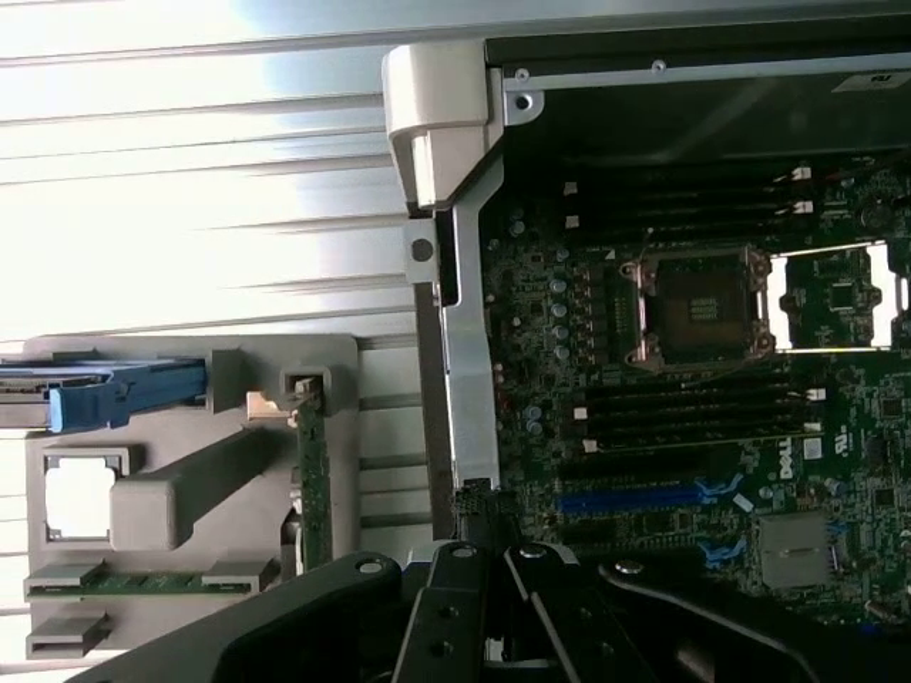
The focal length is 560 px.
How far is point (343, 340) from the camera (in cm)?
36.5
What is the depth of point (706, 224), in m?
0.35
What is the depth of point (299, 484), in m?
0.29
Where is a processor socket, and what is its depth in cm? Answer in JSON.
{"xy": [701, 299], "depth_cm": 35.0}
